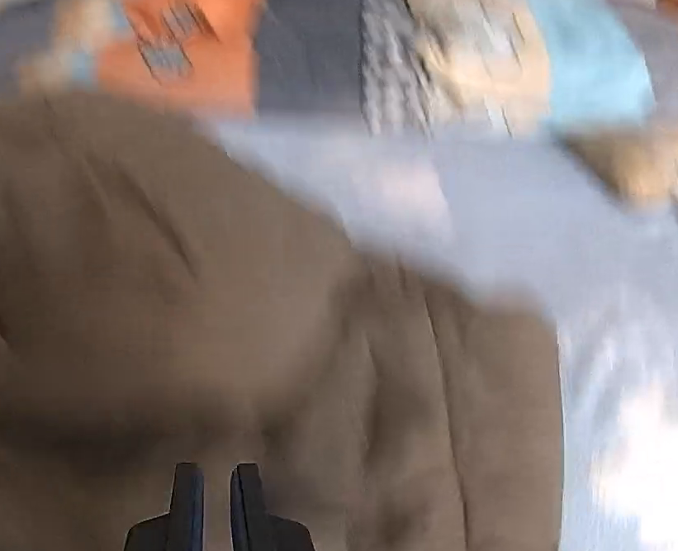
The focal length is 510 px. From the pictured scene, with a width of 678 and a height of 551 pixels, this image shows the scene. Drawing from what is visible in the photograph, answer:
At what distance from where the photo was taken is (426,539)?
0.17 m

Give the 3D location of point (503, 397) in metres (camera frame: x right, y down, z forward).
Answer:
(0.080, 0.054, 0.229)

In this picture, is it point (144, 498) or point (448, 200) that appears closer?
point (144, 498)

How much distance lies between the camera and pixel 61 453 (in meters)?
0.16

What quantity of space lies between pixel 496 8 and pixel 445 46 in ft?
0.28

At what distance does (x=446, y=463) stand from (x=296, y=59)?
1.387ft

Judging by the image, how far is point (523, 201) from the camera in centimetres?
47.9

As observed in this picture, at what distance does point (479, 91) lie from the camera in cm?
48.6

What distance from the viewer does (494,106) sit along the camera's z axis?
0.50 metres

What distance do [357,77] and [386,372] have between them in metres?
0.37

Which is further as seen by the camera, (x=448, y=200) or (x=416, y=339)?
(x=448, y=200)

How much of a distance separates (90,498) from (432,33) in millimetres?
500

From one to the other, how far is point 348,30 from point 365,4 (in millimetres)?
43

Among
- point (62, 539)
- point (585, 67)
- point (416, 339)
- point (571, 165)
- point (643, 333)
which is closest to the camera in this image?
point (62, 539)

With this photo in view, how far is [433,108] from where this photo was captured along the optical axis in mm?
515

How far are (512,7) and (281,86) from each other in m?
0.27

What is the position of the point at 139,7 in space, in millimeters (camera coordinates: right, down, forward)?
(-201, -311, 486)

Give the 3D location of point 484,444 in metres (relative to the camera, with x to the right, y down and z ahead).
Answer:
(0.067, 0.071, 0.211)

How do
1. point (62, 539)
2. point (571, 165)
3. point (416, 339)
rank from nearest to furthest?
point (62, 539), point (416, 339), point (571, 165)

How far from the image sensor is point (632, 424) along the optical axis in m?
0.29

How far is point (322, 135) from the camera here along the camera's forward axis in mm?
519

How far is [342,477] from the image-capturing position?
178 mm
